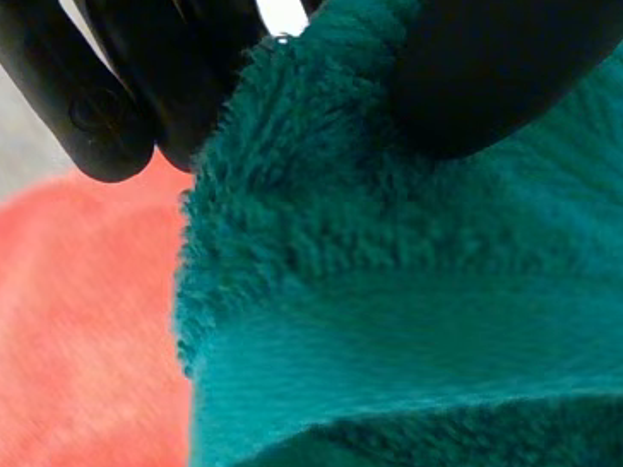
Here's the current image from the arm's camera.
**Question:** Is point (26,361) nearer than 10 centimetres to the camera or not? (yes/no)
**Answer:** No

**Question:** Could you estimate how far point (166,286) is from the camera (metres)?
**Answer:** 0.307 metres

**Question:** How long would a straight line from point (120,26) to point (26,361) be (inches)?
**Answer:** 9.3 inches

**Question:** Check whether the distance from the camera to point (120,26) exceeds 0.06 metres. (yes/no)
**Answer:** Yes

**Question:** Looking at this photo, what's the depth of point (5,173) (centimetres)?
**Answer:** 65.6 centimetres

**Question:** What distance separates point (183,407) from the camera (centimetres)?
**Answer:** 29.3 centimetres

